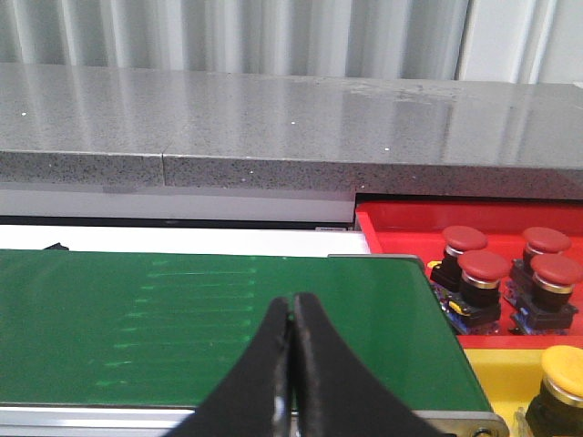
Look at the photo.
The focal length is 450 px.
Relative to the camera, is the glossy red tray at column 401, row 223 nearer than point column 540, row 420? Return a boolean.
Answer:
false
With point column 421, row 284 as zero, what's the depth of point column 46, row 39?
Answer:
60.0 cm
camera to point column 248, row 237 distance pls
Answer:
52.8 cm
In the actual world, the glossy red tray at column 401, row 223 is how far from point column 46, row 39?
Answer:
83.2 cm
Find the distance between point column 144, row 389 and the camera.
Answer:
23.9 cm
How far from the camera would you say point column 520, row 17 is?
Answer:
90.5 cm
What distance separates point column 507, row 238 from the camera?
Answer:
54.5 cm
